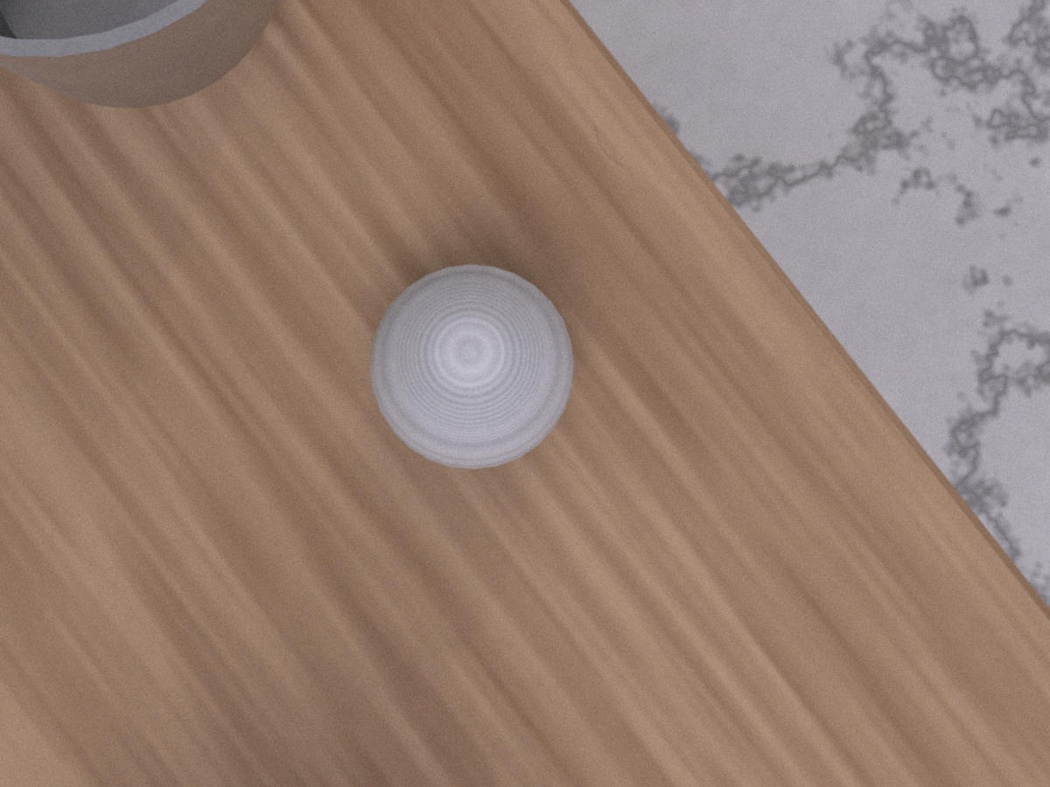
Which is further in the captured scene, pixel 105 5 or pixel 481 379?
pixel 105 5

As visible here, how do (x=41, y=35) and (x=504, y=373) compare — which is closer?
(x=504, y=373)

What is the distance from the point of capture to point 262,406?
1.592 feet

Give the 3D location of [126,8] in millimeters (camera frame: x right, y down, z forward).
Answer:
(-82, -79, 492)

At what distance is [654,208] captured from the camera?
19.31 inches

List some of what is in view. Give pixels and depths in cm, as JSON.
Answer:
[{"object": "ball", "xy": [472, 366], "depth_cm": 44.6}]

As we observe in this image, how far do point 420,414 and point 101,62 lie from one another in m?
0.089

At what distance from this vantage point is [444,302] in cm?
45.1

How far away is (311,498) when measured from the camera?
19.00 inches

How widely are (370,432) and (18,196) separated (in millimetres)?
88

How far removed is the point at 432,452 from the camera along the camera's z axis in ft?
1.502

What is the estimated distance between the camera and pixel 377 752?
1.561 ft

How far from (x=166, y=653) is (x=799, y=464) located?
133 millimetres

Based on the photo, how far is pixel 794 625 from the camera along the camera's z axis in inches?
18.86

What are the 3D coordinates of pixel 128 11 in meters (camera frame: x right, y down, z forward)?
(-0.082, -0.079, 0.492)

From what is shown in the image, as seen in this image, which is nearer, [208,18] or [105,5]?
[208,18]

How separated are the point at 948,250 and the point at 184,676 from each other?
927 millimetres

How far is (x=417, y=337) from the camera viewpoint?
449 millimetres
